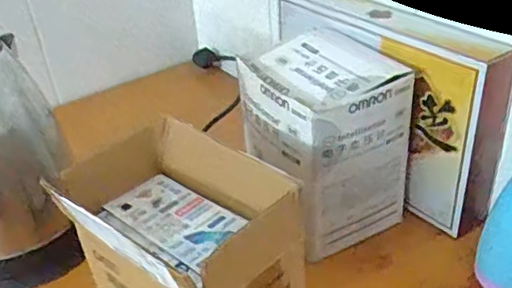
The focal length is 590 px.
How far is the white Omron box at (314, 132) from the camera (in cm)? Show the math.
Edges: (317, 30), (317, 261)
True size: about 23.3 cm
Size in pixels = 261 - 30 = 231 px
Depth = focal length * true size / size in pixels = 590 * 23.3 / 231 = 59.5 cm
